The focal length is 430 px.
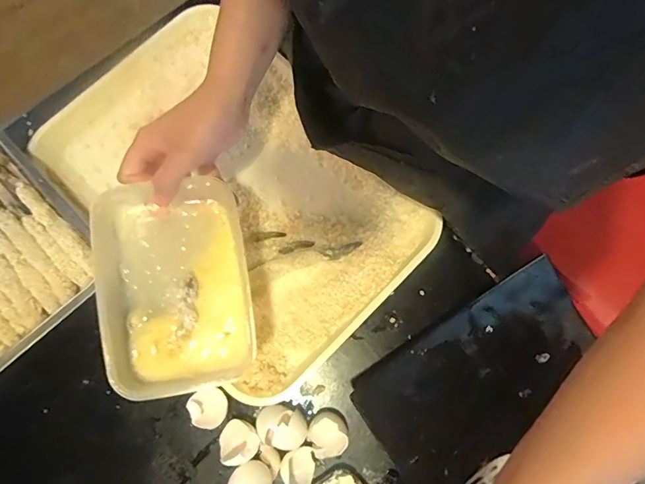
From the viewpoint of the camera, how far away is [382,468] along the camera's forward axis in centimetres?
45.0

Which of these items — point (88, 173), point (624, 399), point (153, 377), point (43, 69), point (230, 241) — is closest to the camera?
point (624, 399)

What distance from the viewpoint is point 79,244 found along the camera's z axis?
18.57 inches

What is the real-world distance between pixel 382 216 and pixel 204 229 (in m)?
0.201

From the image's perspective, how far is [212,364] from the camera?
1.213ft

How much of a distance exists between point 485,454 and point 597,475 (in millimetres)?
187

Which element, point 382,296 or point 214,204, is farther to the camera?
point 382,296

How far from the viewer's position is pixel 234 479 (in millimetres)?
421

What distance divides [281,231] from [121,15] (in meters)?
1.626

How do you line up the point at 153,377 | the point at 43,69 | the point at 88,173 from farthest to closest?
the point at 43,69, the point at 88,173, the point at 153,377

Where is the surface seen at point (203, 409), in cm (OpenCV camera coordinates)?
(-12.2, 17.1, 44.2)

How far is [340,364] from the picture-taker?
0.469 metres

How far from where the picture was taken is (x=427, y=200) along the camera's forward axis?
1.340 ft

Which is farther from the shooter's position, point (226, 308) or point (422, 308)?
point (422, 308)

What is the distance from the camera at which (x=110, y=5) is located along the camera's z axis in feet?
5.342

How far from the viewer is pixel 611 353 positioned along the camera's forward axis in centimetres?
29.0

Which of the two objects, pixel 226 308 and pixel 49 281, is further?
pixel 49 281

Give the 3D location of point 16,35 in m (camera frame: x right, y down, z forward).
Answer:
(-1.034, -0.697, 1.463)

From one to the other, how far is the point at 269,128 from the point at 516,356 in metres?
0.375

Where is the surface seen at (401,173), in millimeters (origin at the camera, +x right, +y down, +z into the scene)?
(72, -61, 390)

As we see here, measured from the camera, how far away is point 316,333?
18.27 inches

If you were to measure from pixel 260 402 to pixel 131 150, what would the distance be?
273 mm

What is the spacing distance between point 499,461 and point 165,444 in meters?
0.345
